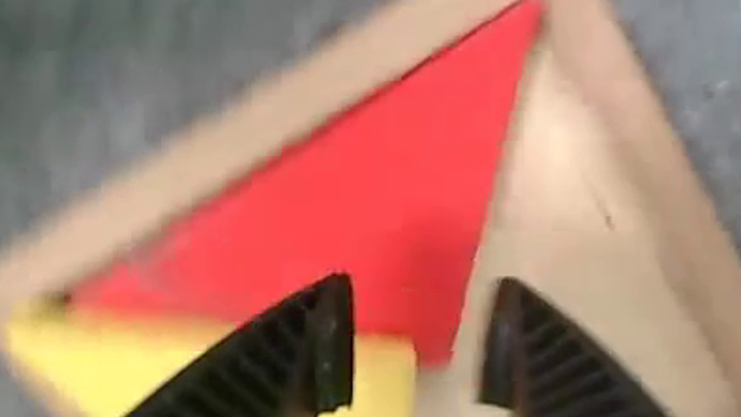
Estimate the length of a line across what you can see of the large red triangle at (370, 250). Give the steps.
Real size ≈ 4.9 cm
Endpoints: (302, 144), (442, 362)
Apparent size = √((442 − 302)² + (362 − 144)²) = 259 px
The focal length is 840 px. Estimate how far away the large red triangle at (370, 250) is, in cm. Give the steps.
Distance from the camera = focal length × real size / apparent size = 840 × 4.9 / 259 = 15.9 cm
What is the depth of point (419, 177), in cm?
15.0
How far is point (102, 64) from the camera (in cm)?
14.7
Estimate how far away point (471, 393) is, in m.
0.168
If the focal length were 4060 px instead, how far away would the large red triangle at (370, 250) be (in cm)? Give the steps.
Distance from the camera = focal length × real size / apparent size = 4060 × 4.9 / 259 = 76.8 cm
